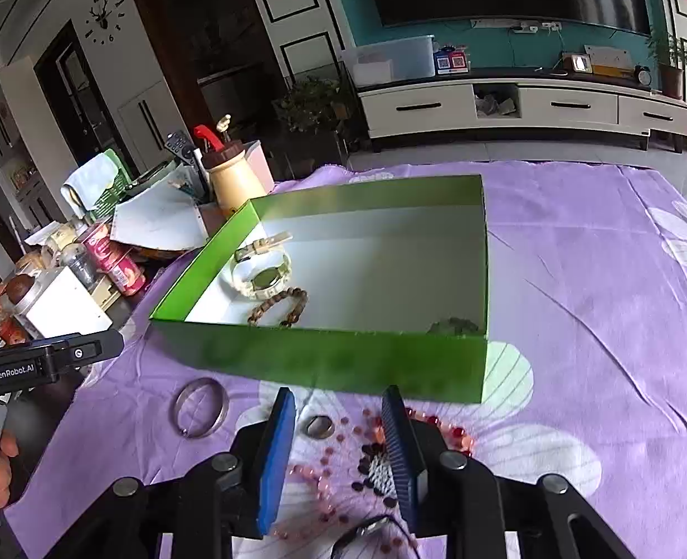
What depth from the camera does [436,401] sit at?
0.736 ft

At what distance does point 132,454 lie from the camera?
248 mm

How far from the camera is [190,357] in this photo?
29.9 centimetres

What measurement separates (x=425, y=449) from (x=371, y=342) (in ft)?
0.398

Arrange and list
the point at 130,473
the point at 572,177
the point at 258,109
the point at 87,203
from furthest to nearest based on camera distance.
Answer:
the point at 258,109
the point at 87,203
the point at 572,177
the point at 130,473

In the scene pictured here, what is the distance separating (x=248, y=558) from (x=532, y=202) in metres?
0.466

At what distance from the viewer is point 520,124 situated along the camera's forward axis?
1.523 m

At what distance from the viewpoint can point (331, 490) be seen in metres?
0.194

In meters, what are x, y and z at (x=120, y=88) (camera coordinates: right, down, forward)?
(-1.884, -1.691, 2.140)

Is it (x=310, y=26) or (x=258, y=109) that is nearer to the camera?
(x=310, y=26)

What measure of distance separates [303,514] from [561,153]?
6.162 ft

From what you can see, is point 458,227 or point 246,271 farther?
point 246,271

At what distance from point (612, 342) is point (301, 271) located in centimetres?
32.3

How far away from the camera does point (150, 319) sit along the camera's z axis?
274mm

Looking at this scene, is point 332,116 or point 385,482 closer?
point 385,482

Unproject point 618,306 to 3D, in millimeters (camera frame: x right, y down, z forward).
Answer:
(243, 17, 231)

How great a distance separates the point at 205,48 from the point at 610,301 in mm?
4399

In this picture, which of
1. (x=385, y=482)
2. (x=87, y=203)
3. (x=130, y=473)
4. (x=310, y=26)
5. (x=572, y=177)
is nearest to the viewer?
(x=385, y=482)

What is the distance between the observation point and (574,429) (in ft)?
0.571

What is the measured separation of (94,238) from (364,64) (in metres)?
1.636

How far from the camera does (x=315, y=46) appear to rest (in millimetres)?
1761

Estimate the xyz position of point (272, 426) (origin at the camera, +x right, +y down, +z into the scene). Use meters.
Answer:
(-0.021, 0.043, 0.093)

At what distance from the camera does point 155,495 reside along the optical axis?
61mm
